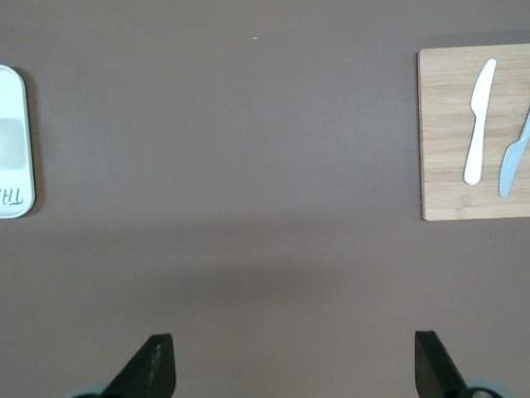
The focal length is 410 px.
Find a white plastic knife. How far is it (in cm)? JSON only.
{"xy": [481, 89], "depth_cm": 55.4}
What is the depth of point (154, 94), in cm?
58.4
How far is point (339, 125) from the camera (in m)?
0.579
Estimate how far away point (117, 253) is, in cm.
60.0
